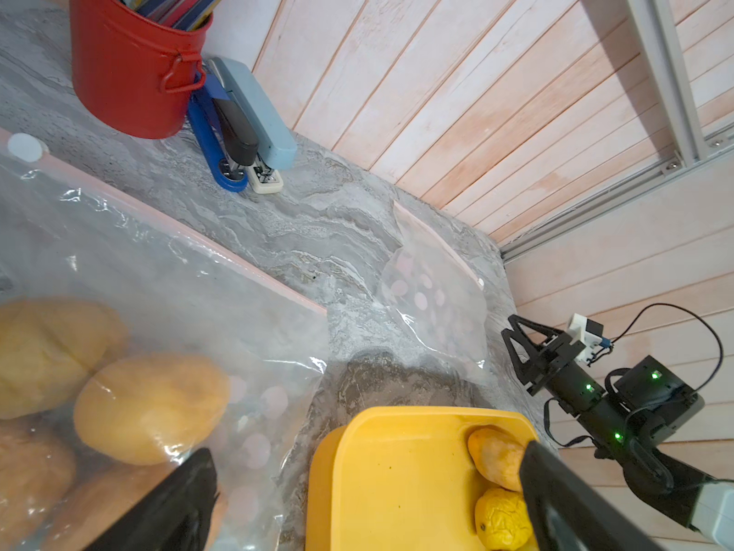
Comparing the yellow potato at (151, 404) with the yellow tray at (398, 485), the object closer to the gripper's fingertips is the yellow potato.
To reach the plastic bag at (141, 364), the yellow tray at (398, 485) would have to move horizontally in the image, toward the left.
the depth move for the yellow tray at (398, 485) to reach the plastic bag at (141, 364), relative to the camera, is closer
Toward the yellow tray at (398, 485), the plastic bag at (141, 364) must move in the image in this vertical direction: down.
